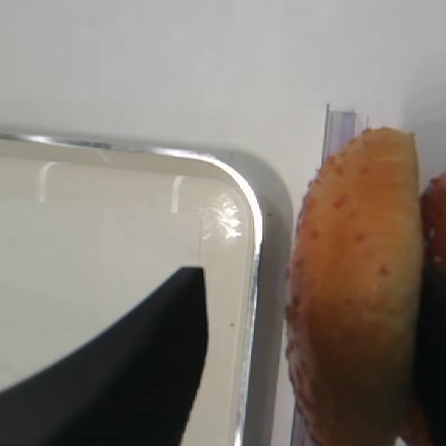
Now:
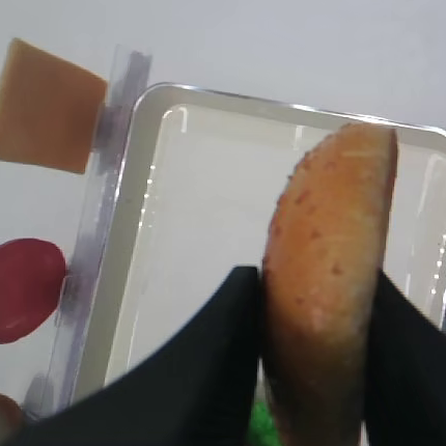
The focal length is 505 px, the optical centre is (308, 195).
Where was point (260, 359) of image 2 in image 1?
on the gripper
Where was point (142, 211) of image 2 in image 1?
out of view
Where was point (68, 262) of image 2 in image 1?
out of view
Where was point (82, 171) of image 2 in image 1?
out of view
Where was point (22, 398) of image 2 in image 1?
out of view
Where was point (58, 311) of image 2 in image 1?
out of view
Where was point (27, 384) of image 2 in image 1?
out of view
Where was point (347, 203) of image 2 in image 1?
moved
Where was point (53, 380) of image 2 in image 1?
out of view
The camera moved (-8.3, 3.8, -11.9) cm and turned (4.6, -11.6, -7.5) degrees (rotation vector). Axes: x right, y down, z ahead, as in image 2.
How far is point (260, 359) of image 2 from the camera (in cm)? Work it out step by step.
In image 1: it moves with the camera, so can't triangulate
Depth ≈ 11.7 cm
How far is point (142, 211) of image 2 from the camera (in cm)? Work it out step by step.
In image 1: out of view, so can't triangulate
Depth ≈ 40.9 cm
